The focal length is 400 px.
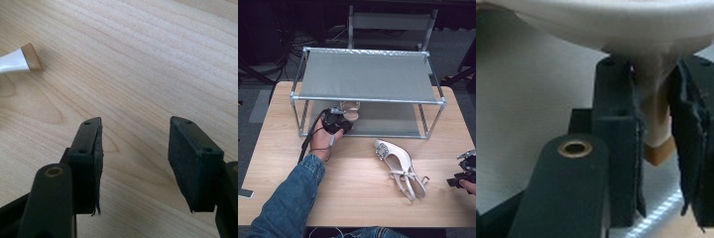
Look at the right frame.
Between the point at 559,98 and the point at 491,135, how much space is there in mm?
28

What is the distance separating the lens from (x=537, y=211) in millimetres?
63

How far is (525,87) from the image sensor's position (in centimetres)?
15.2

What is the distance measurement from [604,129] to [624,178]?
0.01 metres

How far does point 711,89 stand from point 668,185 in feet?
0.17

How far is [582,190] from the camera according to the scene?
67 mm

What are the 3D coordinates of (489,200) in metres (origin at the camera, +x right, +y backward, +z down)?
(-0.033, -0.131, 0.026)

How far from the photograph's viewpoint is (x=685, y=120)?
90 millimetres

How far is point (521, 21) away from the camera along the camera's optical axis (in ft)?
0.55

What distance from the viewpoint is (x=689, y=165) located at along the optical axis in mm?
89

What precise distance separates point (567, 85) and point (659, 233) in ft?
0.21

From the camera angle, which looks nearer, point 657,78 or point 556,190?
point 556,190

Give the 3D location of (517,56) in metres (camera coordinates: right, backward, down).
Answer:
(-0.030, -0.159, -0.025)

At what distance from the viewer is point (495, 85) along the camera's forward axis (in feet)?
0.50

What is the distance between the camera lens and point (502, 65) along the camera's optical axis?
6.17 inches

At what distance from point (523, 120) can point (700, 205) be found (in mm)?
79

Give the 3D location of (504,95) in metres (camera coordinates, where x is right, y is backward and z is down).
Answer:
(-0.033, -0.150, -0.009)

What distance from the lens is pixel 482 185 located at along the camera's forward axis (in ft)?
0.44

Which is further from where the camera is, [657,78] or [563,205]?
[657,78]
